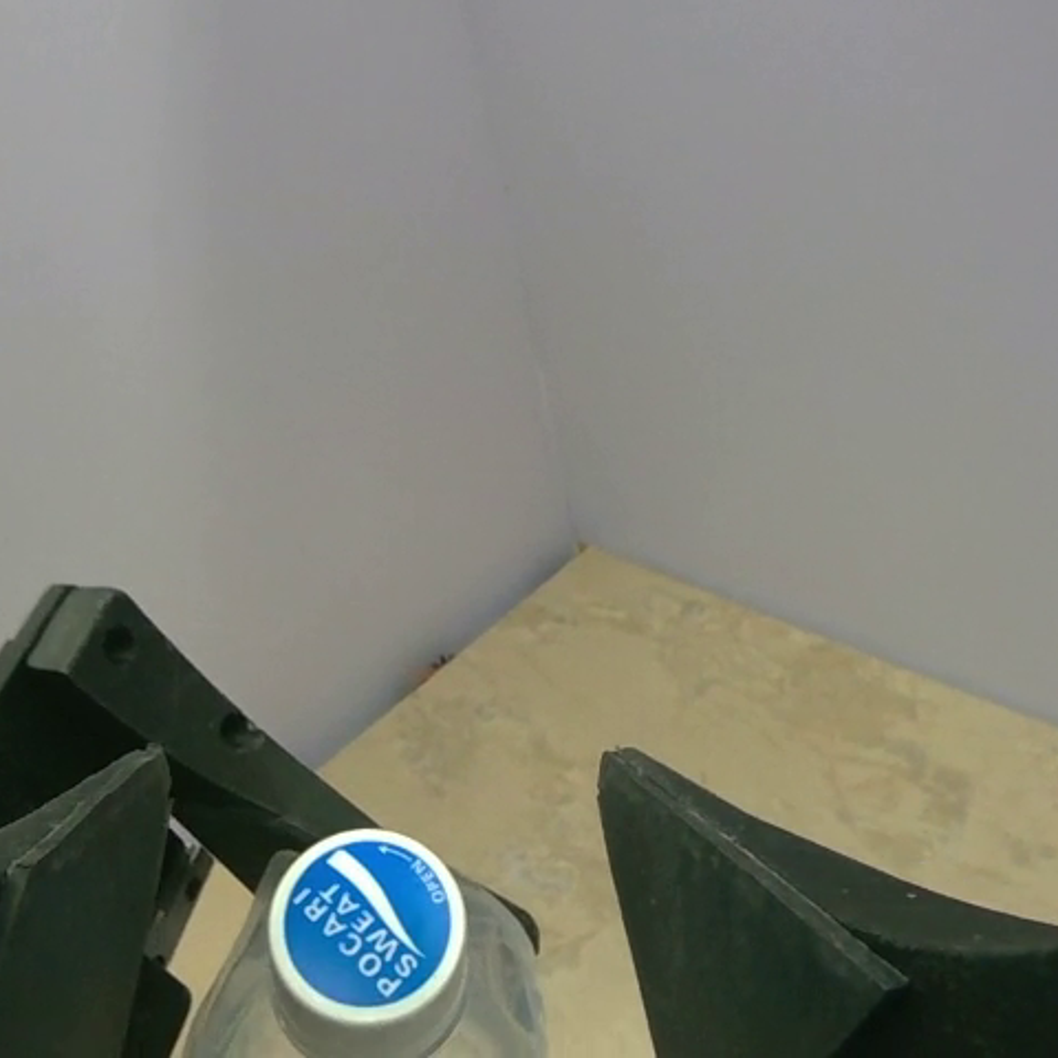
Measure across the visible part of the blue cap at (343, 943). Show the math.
Physical span ~ 2.8 cm
Endpoints: (270, 943), (466, 943)
Span in pixels = 466 - 270 = 196 px
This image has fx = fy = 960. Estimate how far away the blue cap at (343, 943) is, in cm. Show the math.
Distance = focal length * physical span / span in pixels = 960 * 2.8 / 196 = 13.7 cm
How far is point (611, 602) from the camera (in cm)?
95.6
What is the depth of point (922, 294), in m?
0.619
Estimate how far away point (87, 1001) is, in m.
0.103
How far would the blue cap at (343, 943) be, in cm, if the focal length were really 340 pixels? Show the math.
Distance = focal length * physical span / span in pixels = 340 * 2.8 / 196 = 4.9 cm
